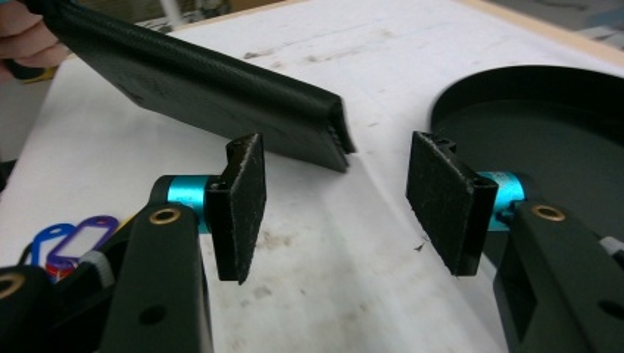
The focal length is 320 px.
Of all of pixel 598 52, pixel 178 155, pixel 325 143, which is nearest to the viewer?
pixel 325 143

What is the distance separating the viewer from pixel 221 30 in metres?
0.43

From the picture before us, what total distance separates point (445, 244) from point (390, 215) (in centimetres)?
9.7

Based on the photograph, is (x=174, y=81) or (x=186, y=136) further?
(x=186, y=136)

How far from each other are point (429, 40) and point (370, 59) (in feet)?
0.25

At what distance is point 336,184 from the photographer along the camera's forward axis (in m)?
0.21

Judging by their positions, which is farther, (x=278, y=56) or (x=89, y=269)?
(x=278, y=56)

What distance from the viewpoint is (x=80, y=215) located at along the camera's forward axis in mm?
213

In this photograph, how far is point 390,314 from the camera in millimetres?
149

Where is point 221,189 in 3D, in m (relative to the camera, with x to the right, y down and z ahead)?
(-0.022, 0.003, 0.078)

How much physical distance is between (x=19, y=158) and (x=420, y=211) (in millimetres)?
325

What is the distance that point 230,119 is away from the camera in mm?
207

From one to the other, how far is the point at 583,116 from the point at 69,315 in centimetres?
30.2

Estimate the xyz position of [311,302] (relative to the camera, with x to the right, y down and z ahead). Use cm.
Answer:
(0.0, 6.2, 15.7)

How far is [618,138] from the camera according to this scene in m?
0.21

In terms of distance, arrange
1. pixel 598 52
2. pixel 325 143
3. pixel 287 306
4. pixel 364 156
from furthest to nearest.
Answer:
pixel 598 52 → pixel 364 156 → pixel 325 143 → pixel 287 306

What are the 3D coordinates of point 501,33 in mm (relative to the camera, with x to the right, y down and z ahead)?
(205, -155, 344)

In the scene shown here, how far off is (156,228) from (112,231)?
0.15m

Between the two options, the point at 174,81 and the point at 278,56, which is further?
the point at 278,56

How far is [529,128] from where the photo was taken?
0.23 m

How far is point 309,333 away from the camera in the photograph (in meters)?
0.15

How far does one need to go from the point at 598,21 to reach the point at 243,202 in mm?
2438

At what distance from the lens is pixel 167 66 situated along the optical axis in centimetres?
17.6
